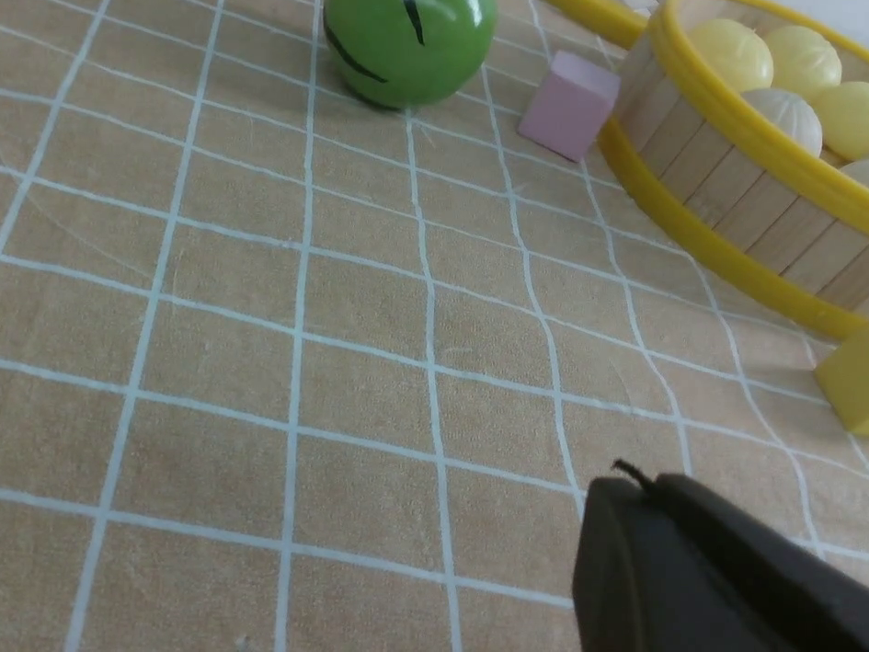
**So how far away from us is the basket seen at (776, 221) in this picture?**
about 369 mm

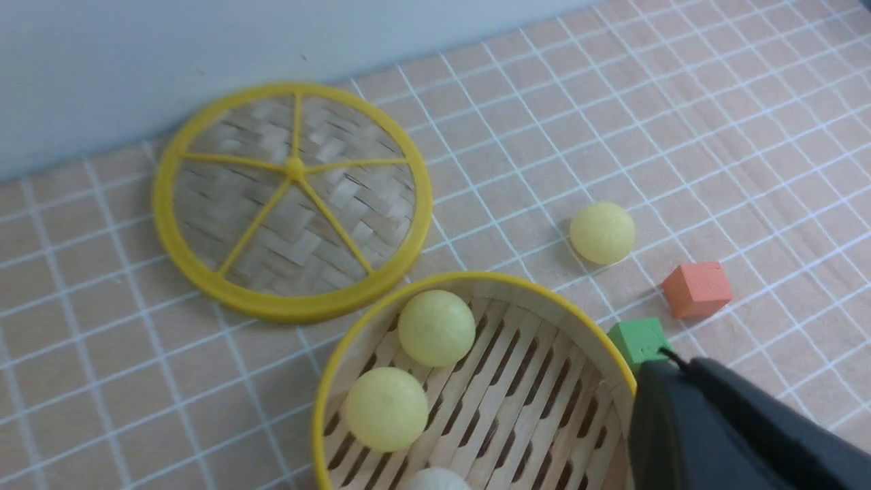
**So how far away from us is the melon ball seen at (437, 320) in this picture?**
about 418 mm

